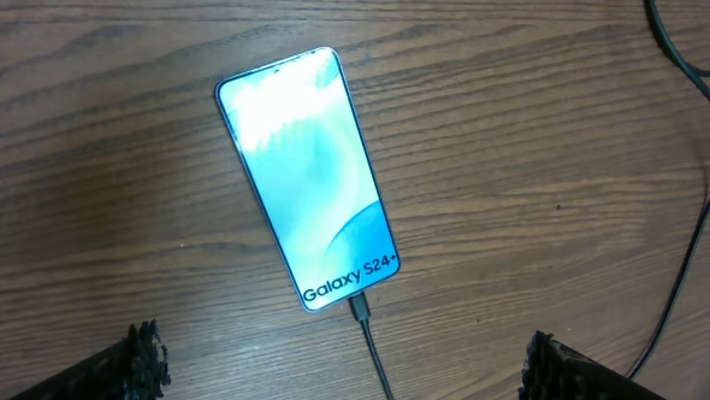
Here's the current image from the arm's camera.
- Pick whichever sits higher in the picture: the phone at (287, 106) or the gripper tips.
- The phone at (287, 106) is higher in the picture.
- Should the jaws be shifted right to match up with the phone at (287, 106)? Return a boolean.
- false
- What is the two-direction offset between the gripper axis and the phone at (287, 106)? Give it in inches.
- Move the gripper 1.3 in to the left and 1.2 in up.
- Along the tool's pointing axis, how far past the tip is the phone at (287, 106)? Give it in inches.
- Around 6.5 in to go.
